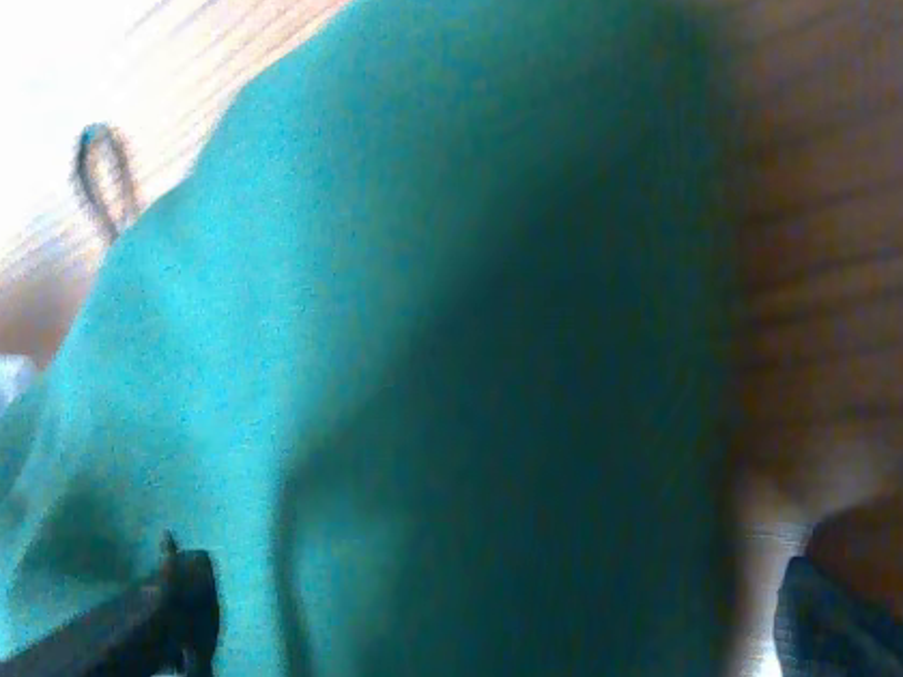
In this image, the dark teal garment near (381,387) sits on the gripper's left.
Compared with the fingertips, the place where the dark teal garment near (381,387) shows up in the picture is higher.
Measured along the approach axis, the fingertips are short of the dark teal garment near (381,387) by 3.4 centimetres.
